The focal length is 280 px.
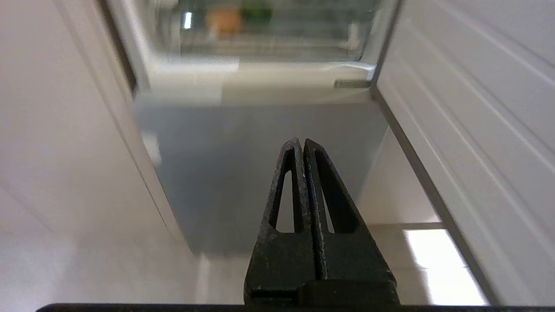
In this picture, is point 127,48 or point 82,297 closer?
point 127,48

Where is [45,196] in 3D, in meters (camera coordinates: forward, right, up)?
(0.959, -0.792, -0.144)

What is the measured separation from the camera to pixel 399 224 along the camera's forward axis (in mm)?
1241

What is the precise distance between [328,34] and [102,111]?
1.980 feet

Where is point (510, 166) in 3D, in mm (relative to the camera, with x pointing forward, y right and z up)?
(292, 246, -12)

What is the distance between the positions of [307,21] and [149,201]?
79.0 cm

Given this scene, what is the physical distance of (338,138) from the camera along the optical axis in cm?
71.9

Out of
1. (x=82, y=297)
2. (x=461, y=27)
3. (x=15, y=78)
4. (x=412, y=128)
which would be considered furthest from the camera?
(x=82, y=297)

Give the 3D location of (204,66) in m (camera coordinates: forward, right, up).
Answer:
(0.645, -0.165, 0.202)

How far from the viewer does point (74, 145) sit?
799 mm

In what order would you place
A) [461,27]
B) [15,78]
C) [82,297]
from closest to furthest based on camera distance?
[461,27], [15,78], [82,297]

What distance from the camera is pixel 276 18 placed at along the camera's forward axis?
2.241 feet

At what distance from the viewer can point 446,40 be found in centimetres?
37.5

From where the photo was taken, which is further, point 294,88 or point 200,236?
point 200,236

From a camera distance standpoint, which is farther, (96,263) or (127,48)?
(96,263)

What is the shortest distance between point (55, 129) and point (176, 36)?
0.437 metres

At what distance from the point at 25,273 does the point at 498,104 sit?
1.555 m

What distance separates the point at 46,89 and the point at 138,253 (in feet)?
2.505

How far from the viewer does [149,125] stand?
0.656m

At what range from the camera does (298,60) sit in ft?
2.186

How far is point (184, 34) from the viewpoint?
640mm

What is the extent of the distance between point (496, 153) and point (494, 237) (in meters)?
0.096

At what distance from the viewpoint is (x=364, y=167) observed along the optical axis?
2.636 ft
